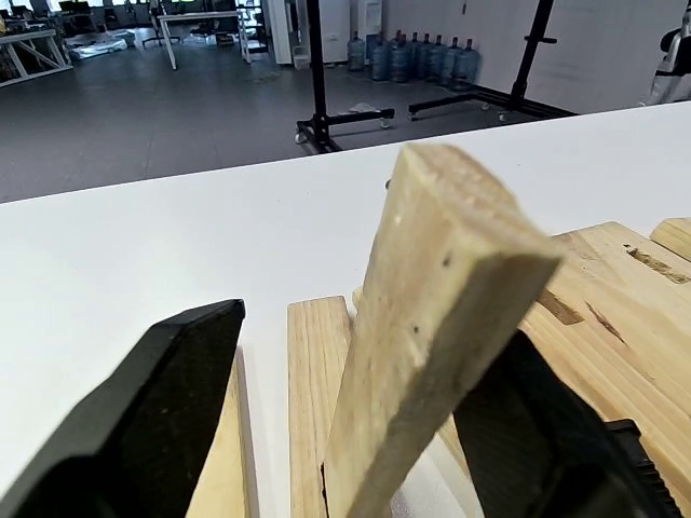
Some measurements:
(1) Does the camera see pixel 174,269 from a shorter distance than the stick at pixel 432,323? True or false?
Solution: false
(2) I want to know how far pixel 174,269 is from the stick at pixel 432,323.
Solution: 25.8 centimetres
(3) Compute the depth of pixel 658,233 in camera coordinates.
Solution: 26.1 centimetres
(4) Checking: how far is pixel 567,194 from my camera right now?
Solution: 33.5 centimetres
